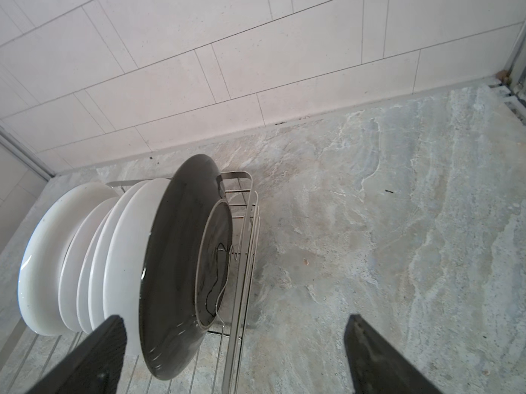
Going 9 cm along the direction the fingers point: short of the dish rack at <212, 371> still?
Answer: yes
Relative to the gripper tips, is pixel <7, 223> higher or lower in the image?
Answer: higher
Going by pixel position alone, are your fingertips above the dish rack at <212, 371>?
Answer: yes
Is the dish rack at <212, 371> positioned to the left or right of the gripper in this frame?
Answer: left
